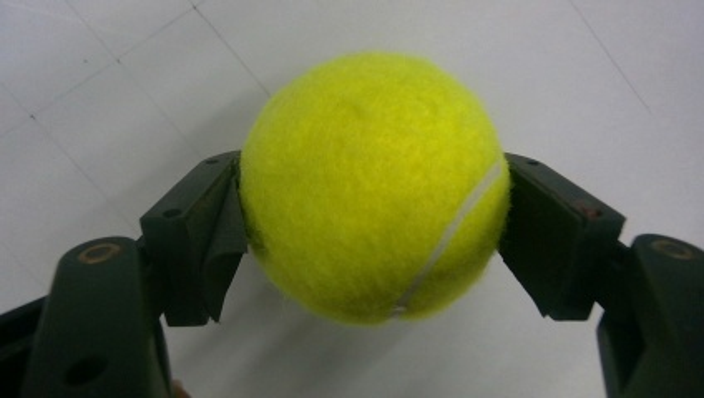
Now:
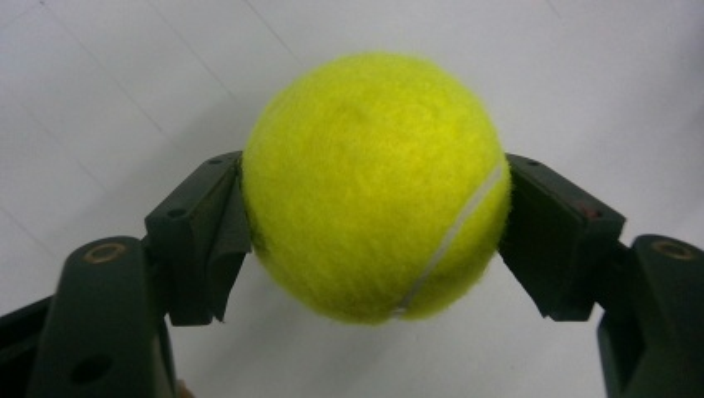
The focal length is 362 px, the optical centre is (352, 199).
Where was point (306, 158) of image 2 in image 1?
moved
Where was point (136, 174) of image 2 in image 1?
hidden
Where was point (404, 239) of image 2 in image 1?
moved
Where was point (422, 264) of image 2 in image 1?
moved
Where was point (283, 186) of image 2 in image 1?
moved
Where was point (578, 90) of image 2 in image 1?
[669, 197]
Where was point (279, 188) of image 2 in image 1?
moved
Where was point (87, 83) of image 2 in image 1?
[81, 212]
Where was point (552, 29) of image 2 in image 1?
[639, 124]
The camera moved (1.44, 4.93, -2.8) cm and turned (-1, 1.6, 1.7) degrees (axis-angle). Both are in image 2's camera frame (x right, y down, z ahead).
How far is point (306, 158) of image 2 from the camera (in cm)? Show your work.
In image 1: it moved, so can't triangulate
Depth by eye: about 6.3 cm
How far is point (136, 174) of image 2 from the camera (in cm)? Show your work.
In image 1: hidden, so can't triangulate
Depth by eye: about 14.0 cm
